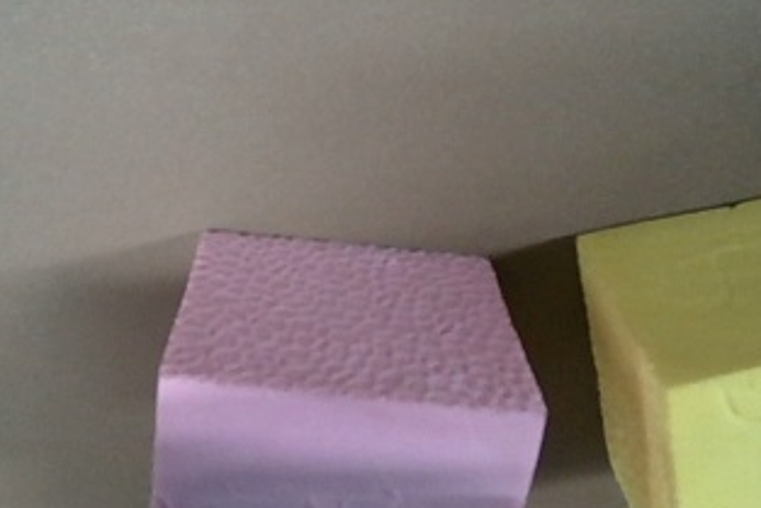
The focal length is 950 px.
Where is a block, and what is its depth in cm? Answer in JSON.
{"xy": [348, 438], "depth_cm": 14.8}
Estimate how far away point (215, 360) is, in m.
0.151
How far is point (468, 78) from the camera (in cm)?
18.3
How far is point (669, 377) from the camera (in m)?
0.144
